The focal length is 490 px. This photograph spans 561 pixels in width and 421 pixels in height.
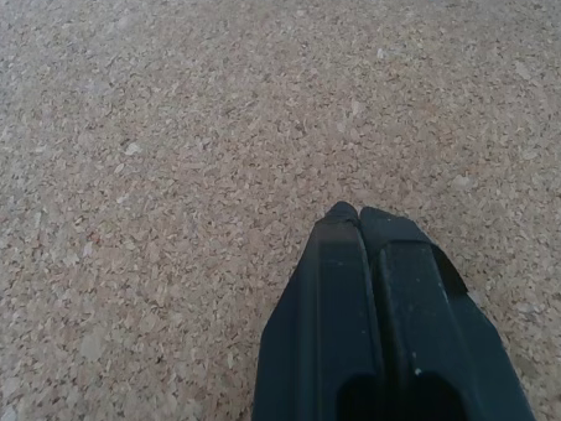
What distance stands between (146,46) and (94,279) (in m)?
0.086

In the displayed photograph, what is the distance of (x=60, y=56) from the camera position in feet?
0.537

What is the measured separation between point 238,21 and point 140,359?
11.4 centimetres

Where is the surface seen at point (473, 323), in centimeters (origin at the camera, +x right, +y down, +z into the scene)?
(2.8, 1.6, 6.8)

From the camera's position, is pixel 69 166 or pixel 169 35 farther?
pixel 169 35

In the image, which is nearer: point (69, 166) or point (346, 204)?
point (346, 204)

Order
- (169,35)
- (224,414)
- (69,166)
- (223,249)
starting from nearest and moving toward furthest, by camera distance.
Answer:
(224,414)
(223,249)
(69,166)
(169,35)

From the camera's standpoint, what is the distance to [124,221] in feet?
0.388

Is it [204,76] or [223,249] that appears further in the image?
[204,76]

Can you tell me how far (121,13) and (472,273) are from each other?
0.150m

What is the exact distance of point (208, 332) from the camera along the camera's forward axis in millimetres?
98

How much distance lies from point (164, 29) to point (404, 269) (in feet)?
0.426

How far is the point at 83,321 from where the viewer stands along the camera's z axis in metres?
0.104

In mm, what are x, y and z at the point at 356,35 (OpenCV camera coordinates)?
(24, -55, 149)

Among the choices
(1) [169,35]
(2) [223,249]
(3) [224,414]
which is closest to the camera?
(3) [224,414]

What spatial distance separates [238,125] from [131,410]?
7.3cm

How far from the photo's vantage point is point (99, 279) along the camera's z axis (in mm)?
109

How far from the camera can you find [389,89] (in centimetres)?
13.2

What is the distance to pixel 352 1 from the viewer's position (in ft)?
0.529

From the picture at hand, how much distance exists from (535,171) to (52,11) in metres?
0.175

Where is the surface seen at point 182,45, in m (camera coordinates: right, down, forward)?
(-0.032, -0.054, 0.158)

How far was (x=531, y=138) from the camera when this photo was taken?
115mm

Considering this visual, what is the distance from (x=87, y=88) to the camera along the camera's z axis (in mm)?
151
